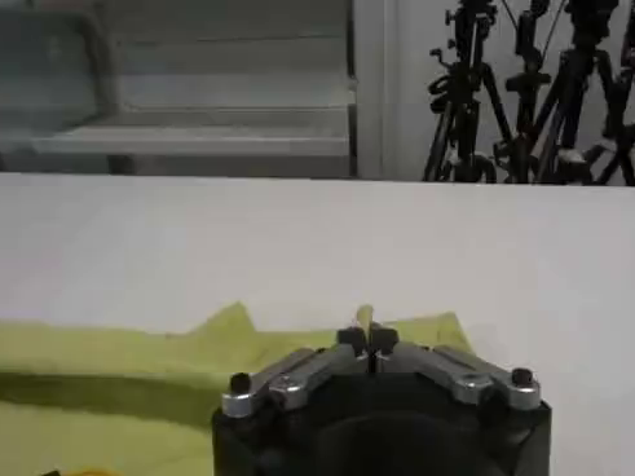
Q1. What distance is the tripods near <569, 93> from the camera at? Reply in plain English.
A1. From where the picture was taken, the tripods near <569, 93> is about 96 centimetres away.

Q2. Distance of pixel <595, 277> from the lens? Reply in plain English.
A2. Pixel <595, 277> is at a depth of 33 centimetres.

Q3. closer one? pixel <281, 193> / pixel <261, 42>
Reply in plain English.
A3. From the camera's viewpoint, the closer of pixel <281, 193> and pixel <261, 42> is pixel <281, 193>.

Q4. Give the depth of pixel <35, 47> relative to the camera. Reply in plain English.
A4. In camera coordinates, pixel <35, 47> has a depth of 126 centimetres.

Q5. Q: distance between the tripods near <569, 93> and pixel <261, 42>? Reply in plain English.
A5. Taking depth into account, the tripods near <569, 93> and pixel <261, 42> are 88 centimetres apart.

